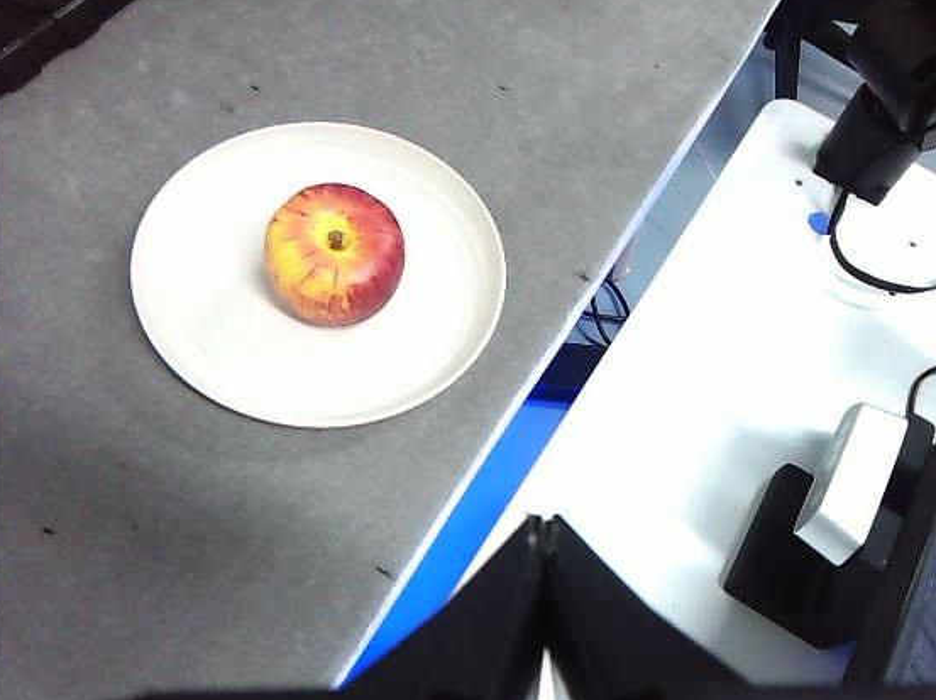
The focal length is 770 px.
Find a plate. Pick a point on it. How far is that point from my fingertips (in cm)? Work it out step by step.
Where the fingertips would meet: at (543, 539), depth ≈ 13.3 cm
Plate: at (210, 311), depth ≈ 41.8 cm
Ahead = object depth - fingertip depth = 41.8 - 13.3 = 28.5 cm
Right of the fingertips ≈ -18.1 cm
Down from the fingertips ≈ -6.6 cm
Distance = sqrt(ahead^2 + right^2 + down^2) = sqrt(28.5^2 + (-18.1)^2 + (-6.6)^2) = 34.4 cm
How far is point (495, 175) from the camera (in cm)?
50.8
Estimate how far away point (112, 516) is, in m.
0.374
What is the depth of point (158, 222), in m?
0.425
